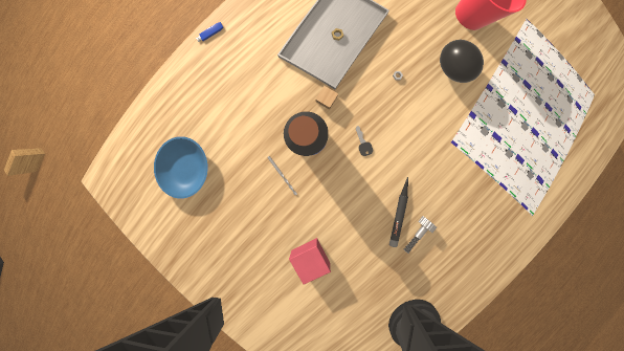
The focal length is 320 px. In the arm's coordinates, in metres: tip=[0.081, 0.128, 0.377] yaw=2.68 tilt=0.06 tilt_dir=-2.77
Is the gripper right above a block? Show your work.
Block: pixel (310, 261)
Going straight down, the gripper lands at: (318, 209)
Gap right in the image ≈ -0.010 m
Gap up in the image ≈ -0.066 m
Image right, in the arm's axes = (cos(yaw), sin(yaw)) = (cos(2.68), sin(2.68)) = (-0.895, 0.445)
Image up, in the arm's axes = (-sin(yaw), cos(yaw)) = (-0.445, -0.895)
Move = gap right × image right + gap up × image up = -0.010 × (-0.895, 0.445) + (-0.066) × (-0.445, -0.895) = (0.038, 0.055) m
Target = tip + move = (0.081, 0.128) + (0.038, 0.055) = (0.119, 0.183) m
Length of the move = √(0.038² + 0.055²) = 0.067 m
Lined up (within 0.02 m)? 0.067 ≥ 0.02, so no
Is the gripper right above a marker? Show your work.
Marker: pixel (399, 216)
Going straight down, the gripper lands at: (318, 209)
Gap right in the image ≈ 0.121 m
Gap up in the image ≈ -0.006 m
Image right, in the arm's axes = (cos(yaw), sin(yaw)) = (cos(2.68), sin(2.68)) = (-0.895, 0.445)
Image up, in the arm's axes = (-sin(yaw), cos(yaw)) = (-0.445, -0.895)
Move = gap right × image right + gap up × image up = 0.121 × (-0.895, 0.445) + (-0.006) × (-0.445, -0.895) = (-0.106, 0.059) m
Target = tip + move = (0.081, 0.128) + (-0.106, 0.059) = (-0.025, 0.187) m
Length of the move = √((-0.106)² + 0.059²) = 0.121 m
Lined up (within 0.02 m)? 0.121 ≥ 0.02, so no
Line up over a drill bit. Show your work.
Drill bit: pixel (281, 174)
Going straight down, the gripper lands at: (318, 209)
Gap right in the image ≈ -0.056 m
Gap up in the image ≈ 0.052 m
Image right, in the arm's axes = (cos(yaw), sin(yaw)) = (cos(2.68), sin(2.68)) = (-0.895, 0.445)
Image up, in the arm's axes = (-sin(yaw), cos(yaw)) = (-0.445, -0.895)
Move = gap right × image right + gap up × image up = -0.056 × (-0.895, 0.445) + 0.052 × (-0.445, -0.895) = (0.027, -0.071) m
Target = tip + move = (0.081, 0.128) + (0.027, -0.071) = (0.108, 0.057) m
Length of the move = √(0.027² + (-0.071)²) = 0.076 m
Lined up before the move (within 0.02 m)? 0.076 ≥ 0.02, so no
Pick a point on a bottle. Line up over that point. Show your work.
Bottle: pixel (306, 133)
Going straight down, the gripper lands at: (318, 209)
Gap right in the image ≈ -0.013 m
Gap up in the image ≈ 0.103 m
Image right, in the arm's axes = (cos(yaw), sin(yaw)) = (cos(2.68), sin(2.68)) = (-0.895, 0.445)
Image up, in the arm's axes = (-sin(yaw), cos(yaw)) = (-0.445, -0.895)
Move = gap right × image right + gap up × image up = -0.013 × (-0.895, 0.445) + 0.103 × (-0.445, -0.895) = (-0.034, -0.098) m
Target = tip + move = (0.081, 0.128) + (-0.034, -0.098) = (0.047, 0.030) m
Length of the move = √((-0.034)² + (-0.098)²) = 0.104 m
Lined up before the move (within 0.02 m)? 0.104 ≥ 0.02, so no
